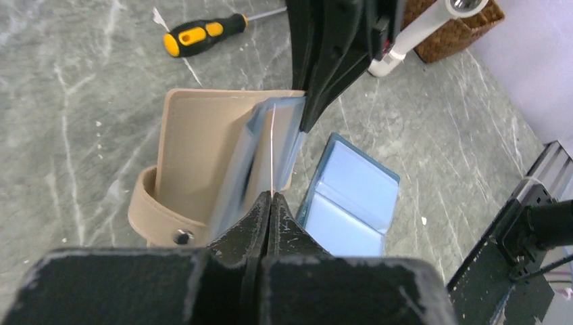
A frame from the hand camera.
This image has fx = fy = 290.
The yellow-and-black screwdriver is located 21.4 centimetres from the end effector's fingertips.
